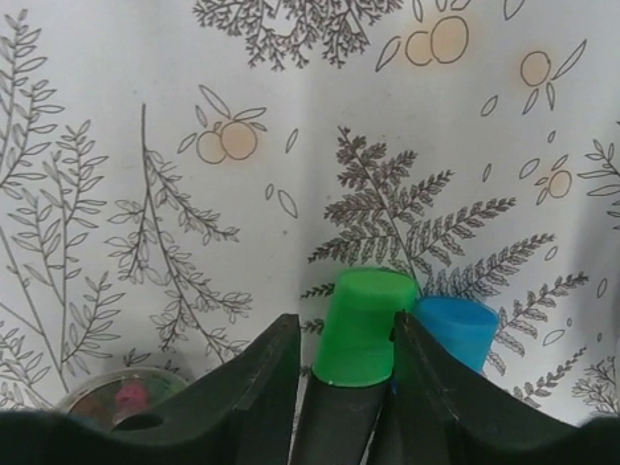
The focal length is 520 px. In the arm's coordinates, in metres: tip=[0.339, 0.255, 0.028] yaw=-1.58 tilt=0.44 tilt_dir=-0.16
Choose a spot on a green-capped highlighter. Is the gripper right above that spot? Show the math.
Green-capped highlighter: pixel (351, 371)
Spot straight below the gripper: (345, 321)
Gap right in the image: about 0.001 m
Gap up in the image: about -0.014 m
Image right, in the arm's axes = (cos(yaw), sin(yaw)) = (cos(-1.58), sin(-1.58)) = (-0.009, -1.000)
Image up, in the arm's axes = (-sin(yaw), cos(yaw)) = (1.000, -0.009)
Move = gap right * image right + gap up * image up = 0.001 * (-0.009, -1.000) + (-0.014) * (1.000, -0.009) = (-0.014, -0.001) m
Goal = tip + move = (0.339, 0.255) + (-0.014, -0.001) = (0.325, 0.254) m
Length of the move = sqrt((-0.014)^2 + (-0.001)^2) = 0.014 m
Lined up (within 0.02 m)? 0.014 < 0.02, so yes
